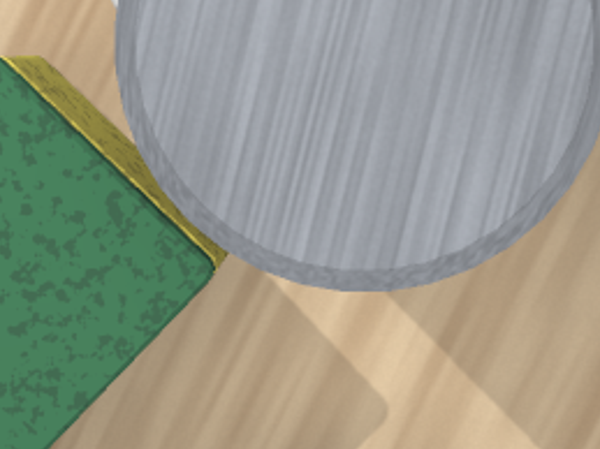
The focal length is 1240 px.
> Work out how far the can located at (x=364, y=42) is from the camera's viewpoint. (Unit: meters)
Around 0.178 meters.
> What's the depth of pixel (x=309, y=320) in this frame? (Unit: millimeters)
I'd estimate 297 millimeters.
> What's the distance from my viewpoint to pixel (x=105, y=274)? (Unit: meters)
That's 0.258 meters.
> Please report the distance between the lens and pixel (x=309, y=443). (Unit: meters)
Its depth is about 0.301 meters.
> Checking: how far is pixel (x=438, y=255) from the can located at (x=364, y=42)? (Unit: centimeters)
Somewhere around 3.3 centimeters.
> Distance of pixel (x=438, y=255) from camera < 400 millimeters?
yep
